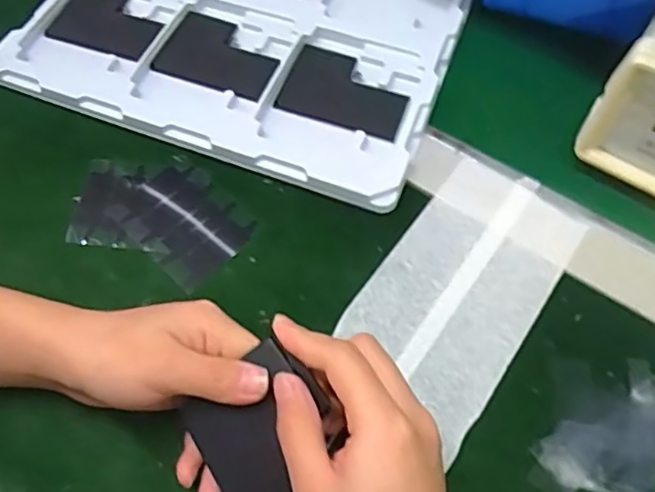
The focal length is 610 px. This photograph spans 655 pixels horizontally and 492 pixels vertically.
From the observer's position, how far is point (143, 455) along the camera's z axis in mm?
320

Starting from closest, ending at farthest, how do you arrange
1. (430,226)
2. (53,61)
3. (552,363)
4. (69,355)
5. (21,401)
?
1. (69,355)
2. (21,401)
3. (552,363)
4. (430,226)
5. (53,61)

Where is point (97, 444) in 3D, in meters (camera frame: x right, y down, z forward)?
(-0.121, 0.103, 0.319)

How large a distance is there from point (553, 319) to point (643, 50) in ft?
0.519

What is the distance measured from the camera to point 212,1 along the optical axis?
479mm

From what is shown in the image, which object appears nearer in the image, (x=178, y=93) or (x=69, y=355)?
(x=69, y=355)

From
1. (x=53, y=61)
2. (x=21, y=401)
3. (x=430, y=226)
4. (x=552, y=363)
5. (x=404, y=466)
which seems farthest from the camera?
(x=53, y=61)

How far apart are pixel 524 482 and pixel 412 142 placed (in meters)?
0.217

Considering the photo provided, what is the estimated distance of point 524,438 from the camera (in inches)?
13.50

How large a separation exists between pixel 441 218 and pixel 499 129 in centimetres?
15.7

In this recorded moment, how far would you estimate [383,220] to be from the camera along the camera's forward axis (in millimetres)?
398

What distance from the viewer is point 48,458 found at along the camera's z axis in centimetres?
31.6

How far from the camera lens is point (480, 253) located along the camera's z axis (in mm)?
392

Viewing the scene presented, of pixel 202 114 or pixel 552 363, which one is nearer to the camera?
pixel 552 363

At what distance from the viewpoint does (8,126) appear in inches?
16.20

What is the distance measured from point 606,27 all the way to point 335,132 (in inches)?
8.98

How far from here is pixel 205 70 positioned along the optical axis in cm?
45.0

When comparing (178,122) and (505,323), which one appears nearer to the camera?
(505,323)

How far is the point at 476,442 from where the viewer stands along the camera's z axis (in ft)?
1.115

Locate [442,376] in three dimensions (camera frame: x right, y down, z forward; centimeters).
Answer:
(6.3, 7.2, 35.6)

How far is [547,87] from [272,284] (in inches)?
11.26

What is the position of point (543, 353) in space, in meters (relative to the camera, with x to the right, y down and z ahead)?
(0.121, 0.060, 0.365)

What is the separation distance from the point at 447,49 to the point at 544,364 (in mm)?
240
